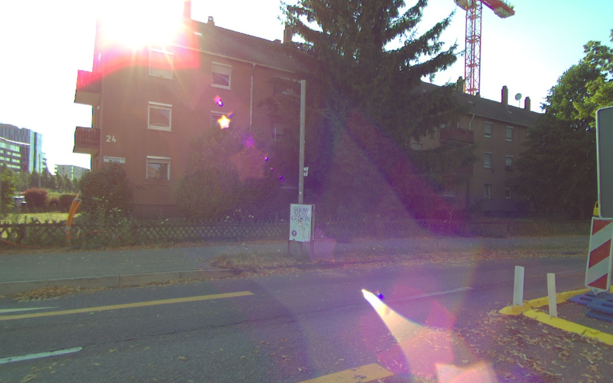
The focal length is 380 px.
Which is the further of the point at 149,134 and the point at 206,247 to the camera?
the point at 149,134

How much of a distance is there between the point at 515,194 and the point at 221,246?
3733cm

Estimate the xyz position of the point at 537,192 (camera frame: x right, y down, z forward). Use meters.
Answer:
(18.61, 0.12, 31.25)

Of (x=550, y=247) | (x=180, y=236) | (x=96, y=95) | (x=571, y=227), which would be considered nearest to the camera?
(x=180, y=236)

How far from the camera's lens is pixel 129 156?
63.7 feet

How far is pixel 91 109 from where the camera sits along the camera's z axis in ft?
79.3

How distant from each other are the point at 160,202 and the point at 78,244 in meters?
11.8

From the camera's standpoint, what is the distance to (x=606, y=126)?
5.45 meters

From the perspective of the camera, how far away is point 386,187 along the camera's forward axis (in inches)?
622

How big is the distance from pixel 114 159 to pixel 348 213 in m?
12.2

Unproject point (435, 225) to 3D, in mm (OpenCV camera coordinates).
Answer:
(5043, 1297, 15076)

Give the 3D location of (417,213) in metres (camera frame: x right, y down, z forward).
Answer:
(4.86, 0.95, 16.88)

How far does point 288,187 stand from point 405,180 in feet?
34.5

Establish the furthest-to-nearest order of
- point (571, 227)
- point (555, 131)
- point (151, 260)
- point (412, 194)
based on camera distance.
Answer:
point (555, 131) → point (571, 227) → point (412, 194) → point (151, 260)

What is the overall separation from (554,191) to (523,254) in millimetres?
24777

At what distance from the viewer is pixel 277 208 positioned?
18.3 meters

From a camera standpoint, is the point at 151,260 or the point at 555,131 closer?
the point at 151,260

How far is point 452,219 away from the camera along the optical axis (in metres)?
15.5

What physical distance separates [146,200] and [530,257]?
17.4 metres

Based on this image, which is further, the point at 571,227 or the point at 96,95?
the point at 96,95

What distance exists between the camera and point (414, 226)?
14715 mm

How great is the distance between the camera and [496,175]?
37479 mm

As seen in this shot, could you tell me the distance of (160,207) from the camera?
66.7ft
